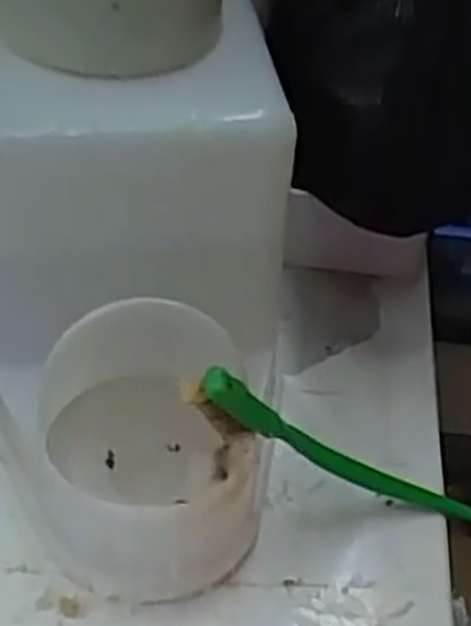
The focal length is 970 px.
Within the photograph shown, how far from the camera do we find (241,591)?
1.331 feet

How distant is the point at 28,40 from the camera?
0.384 metres

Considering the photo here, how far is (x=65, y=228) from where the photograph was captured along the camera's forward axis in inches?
15.46

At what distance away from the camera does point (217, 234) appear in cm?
40.2

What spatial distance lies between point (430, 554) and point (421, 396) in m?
0.094

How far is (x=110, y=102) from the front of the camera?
37.6 centimetres

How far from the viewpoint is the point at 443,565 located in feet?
1.392

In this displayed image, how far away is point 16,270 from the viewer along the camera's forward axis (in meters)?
0.402

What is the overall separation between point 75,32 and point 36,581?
0.214 m

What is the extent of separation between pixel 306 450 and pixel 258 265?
8.0cm

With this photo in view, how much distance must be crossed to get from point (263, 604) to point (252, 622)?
0.035 feet

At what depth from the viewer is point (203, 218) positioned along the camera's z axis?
0.396m

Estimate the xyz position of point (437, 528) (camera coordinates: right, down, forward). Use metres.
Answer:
(0.093, 0.100, 0.437)

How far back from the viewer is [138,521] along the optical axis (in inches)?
14.55

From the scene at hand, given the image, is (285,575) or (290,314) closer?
(285,575)

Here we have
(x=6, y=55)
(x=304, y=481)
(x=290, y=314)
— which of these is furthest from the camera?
(x=290, y=314)

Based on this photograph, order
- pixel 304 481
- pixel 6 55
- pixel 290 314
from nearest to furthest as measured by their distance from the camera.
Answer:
pixel 6 55, pixel 304 481, pixel 290 314

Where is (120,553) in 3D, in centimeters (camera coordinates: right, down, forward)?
(-4.6, 9.5, 38.1)

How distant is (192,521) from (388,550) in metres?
0.101

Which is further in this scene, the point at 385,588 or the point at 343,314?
the point at 343,314

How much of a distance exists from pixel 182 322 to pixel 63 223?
0.193ft

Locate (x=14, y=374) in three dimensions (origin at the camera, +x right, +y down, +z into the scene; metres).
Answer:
(-0.094, 0.027, 0.428)
